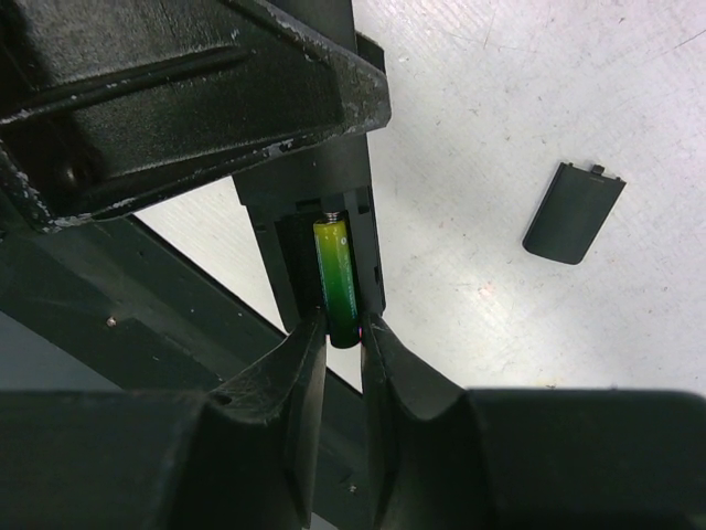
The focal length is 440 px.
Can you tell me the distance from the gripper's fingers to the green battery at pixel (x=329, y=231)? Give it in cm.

From the end effector fingertips to the green battery it is 3.5 centimeters.

